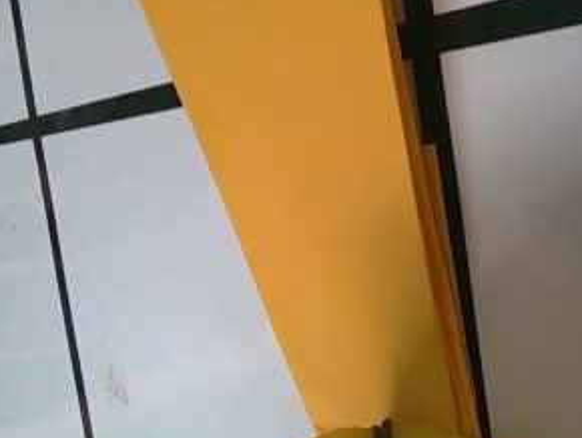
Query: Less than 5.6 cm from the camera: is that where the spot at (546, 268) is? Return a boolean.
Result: false
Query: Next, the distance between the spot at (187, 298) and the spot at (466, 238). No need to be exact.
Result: 6 cm
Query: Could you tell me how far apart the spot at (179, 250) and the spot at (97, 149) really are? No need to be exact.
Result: 3 cm
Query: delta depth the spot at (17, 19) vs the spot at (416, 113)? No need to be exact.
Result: 7 cm
